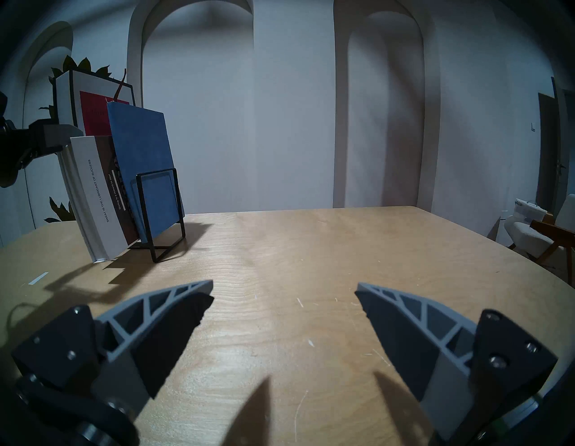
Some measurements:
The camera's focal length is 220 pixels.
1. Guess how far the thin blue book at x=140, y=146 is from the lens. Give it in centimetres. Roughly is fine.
34 cm
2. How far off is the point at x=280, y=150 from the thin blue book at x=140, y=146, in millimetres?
1101 mm
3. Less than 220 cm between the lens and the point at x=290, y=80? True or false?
true
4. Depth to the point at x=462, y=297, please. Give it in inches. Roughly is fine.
9 in
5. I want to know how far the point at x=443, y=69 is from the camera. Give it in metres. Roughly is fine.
1.28 m
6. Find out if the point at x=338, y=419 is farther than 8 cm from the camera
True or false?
true
